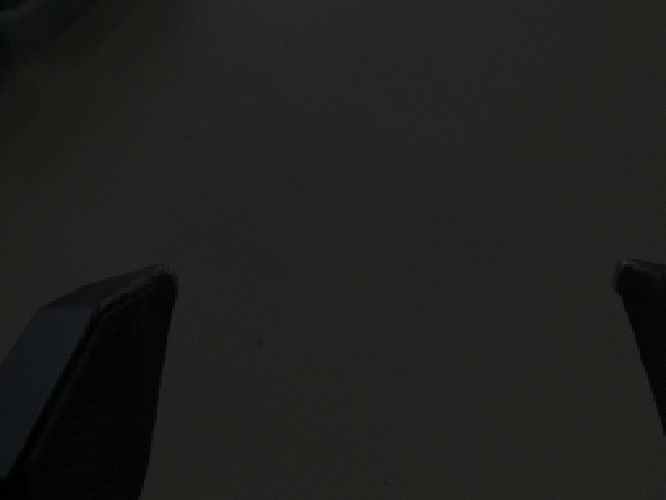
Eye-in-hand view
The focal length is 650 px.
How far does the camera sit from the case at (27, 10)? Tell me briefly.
245 millimeters.
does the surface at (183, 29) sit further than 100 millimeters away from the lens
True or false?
True.
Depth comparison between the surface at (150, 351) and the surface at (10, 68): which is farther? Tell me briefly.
The surface at (10, 68) is the more distant one.
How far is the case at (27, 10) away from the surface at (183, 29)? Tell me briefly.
That's roughly 58 millimeters.
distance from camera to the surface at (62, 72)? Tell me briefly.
It's 250 millimeters away.
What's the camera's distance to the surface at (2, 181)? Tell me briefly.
It's 228 millimeters away.
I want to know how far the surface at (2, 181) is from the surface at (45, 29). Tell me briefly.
They're about 68 millimeters apart.
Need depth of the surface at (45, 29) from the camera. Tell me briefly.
Its depth is about 253 millimeters.
